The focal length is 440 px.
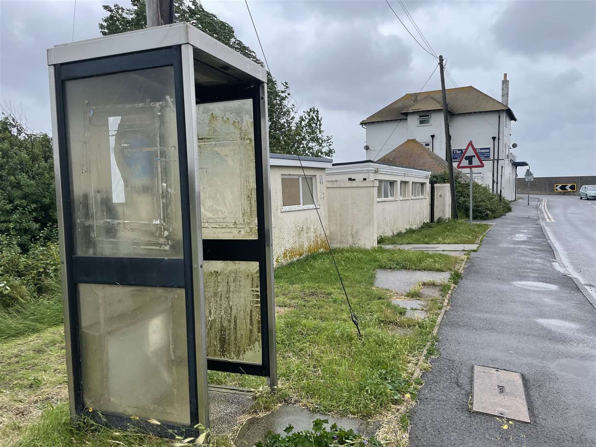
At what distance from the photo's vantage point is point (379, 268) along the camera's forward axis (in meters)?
9.66

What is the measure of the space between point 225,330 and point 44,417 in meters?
1.49

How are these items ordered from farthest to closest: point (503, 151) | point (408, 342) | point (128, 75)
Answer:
point (503, 151) → point (408, 342) → point (128, 75)

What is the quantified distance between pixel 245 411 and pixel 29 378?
2166 millimetres

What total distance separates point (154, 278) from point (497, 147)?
4251cm

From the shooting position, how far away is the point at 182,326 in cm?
286

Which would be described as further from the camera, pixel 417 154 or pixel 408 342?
pixel 417 154

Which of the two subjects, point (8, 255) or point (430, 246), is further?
point (430, 246)

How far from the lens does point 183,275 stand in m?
2.75

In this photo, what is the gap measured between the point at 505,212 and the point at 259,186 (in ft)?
89.2

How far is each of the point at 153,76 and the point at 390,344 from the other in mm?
3553

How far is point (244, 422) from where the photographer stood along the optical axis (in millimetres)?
3311

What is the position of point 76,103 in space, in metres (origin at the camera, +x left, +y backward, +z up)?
(1.50, -2.99, 0.81)

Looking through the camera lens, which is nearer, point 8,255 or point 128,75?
point 128,75

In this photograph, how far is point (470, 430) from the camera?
3289mm

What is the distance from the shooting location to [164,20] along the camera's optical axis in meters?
4.29

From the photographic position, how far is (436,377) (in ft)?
13.8

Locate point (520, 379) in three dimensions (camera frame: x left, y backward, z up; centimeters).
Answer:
(-211, -417, -148)

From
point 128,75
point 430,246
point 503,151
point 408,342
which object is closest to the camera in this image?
point 128,75

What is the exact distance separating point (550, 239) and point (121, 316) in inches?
599

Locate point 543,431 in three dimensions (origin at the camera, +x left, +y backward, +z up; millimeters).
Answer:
(-1819, -3258, -1546)

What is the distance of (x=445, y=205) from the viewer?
22141 millimetres

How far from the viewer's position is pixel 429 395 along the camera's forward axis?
12.6 feet
